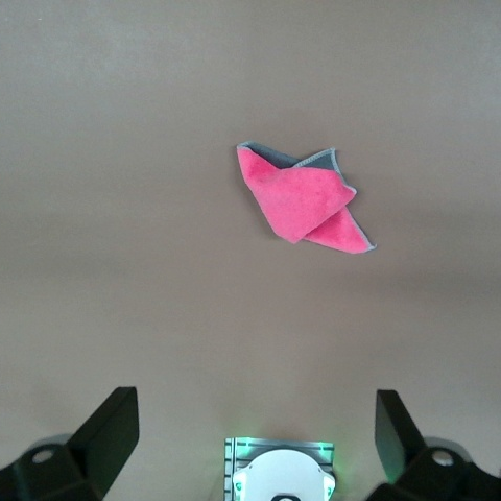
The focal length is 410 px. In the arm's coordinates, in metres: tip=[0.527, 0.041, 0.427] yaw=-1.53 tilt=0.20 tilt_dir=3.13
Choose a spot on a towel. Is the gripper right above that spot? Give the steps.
Towel: pixel (301, 198)
Where the gripper would land: (279, 205)
Gap right in the picture ≈ 0.028 m
Gap up in the picture ≈ 0.011 m
Picture right, in the arm's axes = (cos(yaw), sin(yaw)) = (cos(-1.53), sin(-1.53)) = (0.041, -0.999)
Picture up, in the arm's axes = (-sin(yaw), cos(yaw)) = (0.999, 0.041)
Move = gap right × picture right + gap up × picture up = 0.028 × (0.041, -0.999) + 0.011 × (0.999, 0.041) = (0.012, -0.028) m
Target = tip + move = (0.527, 0.041) + (0.012, -0.028) = (0.539, 0.013) m
Length of the move = √(0.012² + (-0.028)²) = 0.030 m
Lined up (within 0.02 m)? 0.030 ≥ 0.02, so no
